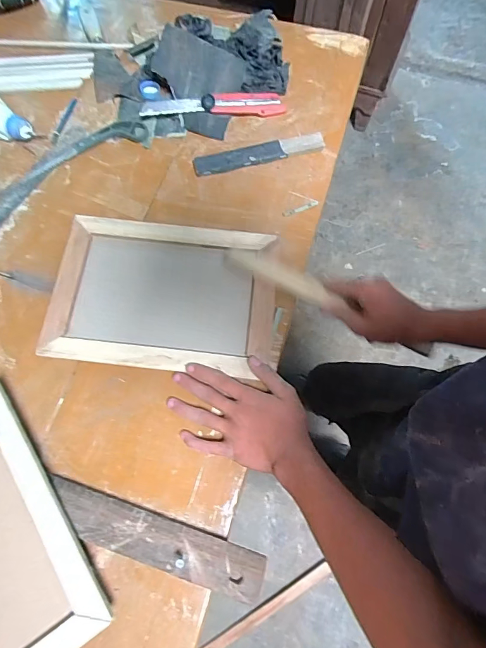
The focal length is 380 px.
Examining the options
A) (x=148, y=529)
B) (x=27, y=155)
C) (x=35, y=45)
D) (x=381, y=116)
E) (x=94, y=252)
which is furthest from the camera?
(x=381, y=116)

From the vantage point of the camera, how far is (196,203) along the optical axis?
1.905 ft

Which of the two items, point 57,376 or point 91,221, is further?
point 91,221

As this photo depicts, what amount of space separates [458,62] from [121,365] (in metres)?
2.063

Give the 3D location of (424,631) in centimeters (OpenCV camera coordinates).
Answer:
(11.5, 19.6, 24.4)

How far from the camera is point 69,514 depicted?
1.416ft

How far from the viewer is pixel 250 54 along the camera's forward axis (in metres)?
0.626

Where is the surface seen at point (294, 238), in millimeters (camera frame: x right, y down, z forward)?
(75, -124, 559)

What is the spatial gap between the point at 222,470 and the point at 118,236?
35.0cm

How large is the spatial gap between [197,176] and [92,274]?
219 millimetres

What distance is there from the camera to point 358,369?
0.745 meters

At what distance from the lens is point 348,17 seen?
1.097 metres

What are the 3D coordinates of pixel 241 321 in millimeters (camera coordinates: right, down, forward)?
(-2, -4, 512)

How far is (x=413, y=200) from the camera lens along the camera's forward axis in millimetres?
1511

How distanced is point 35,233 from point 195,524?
45.8 centimetres

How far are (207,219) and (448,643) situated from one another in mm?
520

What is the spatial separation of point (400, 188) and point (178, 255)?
1.303 metres

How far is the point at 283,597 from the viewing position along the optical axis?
3.628ft

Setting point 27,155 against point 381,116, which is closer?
point 27,155

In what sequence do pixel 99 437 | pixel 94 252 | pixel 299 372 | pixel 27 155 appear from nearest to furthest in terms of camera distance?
1. pixel 99 437
2. pixel 94 252
3. pixel 27 155
4. pixel 299 372

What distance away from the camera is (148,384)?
49.3 centimetres

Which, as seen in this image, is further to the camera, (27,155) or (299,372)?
(299,372)

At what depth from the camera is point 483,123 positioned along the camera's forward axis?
160.5cm
